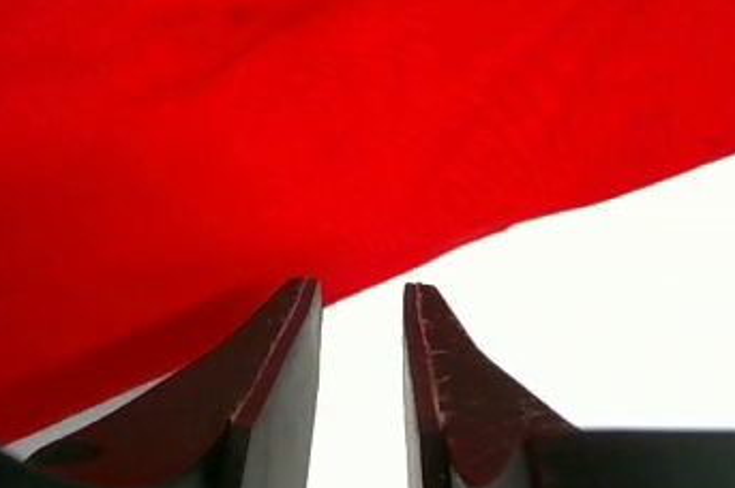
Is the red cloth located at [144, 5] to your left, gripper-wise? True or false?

true

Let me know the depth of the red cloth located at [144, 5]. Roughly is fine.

15 cm or so.

